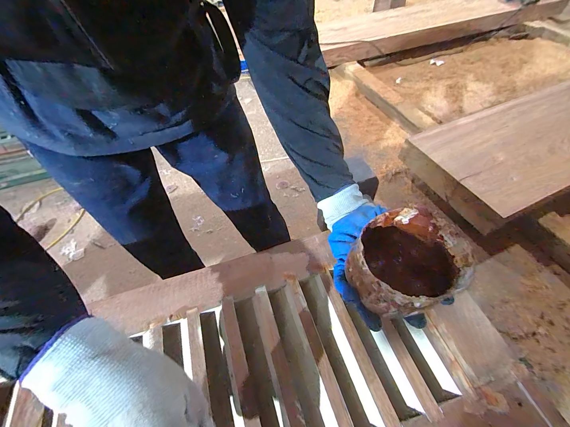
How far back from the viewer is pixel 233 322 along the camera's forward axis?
292 mm

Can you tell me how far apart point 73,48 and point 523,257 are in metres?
1.452

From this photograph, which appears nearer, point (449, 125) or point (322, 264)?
point (322, 264)

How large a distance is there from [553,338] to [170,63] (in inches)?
54.39

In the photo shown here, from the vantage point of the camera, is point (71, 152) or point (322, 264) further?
point (71, 152)

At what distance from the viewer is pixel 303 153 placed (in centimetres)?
32.1

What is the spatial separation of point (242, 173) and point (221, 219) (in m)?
0.725

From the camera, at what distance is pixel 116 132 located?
0.405 metres

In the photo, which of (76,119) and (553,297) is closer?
(76,119)

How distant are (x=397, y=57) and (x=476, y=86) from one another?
782 mm

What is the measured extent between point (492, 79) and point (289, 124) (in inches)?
93.32

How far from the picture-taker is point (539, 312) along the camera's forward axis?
96.4cm

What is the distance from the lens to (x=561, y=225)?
1041mm

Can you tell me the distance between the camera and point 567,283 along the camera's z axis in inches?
40.20

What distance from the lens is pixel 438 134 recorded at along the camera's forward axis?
1.399 metres

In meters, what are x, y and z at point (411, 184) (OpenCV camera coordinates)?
(0.659, -0.151, 1.349)

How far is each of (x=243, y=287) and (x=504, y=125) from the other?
155.0 cm

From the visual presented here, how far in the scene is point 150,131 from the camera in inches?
16.78

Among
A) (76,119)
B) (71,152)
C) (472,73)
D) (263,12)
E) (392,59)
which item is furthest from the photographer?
(392,59)

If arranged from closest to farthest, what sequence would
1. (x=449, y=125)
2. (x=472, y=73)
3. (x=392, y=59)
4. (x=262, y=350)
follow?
(x=262, y=350) → (x=449, y=125) → (x=472, y=73) → (x=392, y=59)

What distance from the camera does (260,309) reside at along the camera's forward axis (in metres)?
0.301

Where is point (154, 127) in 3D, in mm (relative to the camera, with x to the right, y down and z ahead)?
(-213, -141, 423)

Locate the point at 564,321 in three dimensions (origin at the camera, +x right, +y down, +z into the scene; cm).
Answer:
(102.0, 39.5, 94.6)
